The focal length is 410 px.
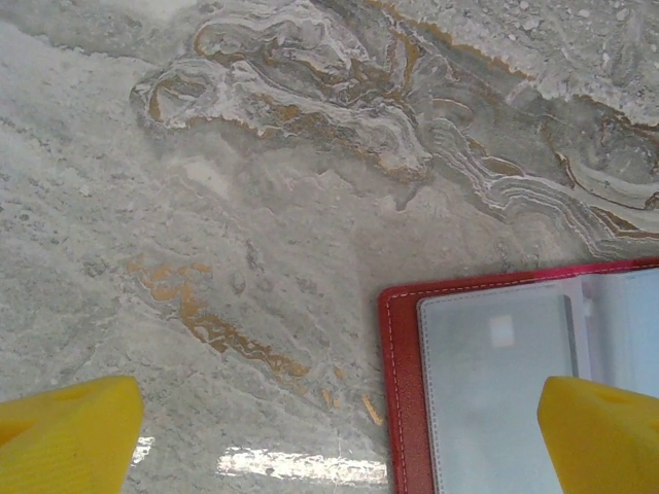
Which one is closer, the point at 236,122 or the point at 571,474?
the point at 571,474

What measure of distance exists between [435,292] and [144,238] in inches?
4.05

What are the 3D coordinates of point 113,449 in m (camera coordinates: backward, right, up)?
(-0.084, -0.046, -0.042)

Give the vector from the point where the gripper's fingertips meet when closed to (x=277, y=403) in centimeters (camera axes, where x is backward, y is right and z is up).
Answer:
(-4.8, -2.1, -2.0)

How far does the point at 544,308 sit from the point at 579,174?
5.3 cm

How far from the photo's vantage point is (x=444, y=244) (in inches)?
5.82

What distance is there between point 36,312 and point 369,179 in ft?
0.397

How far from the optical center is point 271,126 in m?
0.141

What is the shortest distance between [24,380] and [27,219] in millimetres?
53

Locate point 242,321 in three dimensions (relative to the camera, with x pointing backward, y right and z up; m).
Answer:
(-0.140, -0.032, -0.026)

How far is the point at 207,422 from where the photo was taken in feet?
0.455

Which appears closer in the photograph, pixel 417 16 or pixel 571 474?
pixel 571 474

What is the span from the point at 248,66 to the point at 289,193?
4.7 cm

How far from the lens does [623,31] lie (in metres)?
0.156

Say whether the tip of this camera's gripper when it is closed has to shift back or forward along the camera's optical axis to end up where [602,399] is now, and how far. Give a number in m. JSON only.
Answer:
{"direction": "back", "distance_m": 0.017}

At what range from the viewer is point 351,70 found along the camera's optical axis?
0.473 feet

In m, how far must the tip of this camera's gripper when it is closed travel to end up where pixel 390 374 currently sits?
0.056

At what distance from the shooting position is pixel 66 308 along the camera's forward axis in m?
0.134

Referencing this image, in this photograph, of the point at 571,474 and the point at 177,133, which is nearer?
the point at 571,474

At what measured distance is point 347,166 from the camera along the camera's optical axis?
14.4 cm

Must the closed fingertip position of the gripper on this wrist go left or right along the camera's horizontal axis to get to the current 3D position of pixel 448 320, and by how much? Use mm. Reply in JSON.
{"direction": "right", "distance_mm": 39}

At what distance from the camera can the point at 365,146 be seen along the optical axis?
0.145 metres

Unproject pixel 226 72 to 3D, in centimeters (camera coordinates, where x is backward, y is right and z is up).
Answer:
(-13.9, -3.8, 6.1)

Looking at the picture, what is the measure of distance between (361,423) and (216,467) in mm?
53

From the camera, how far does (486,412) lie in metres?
0.146
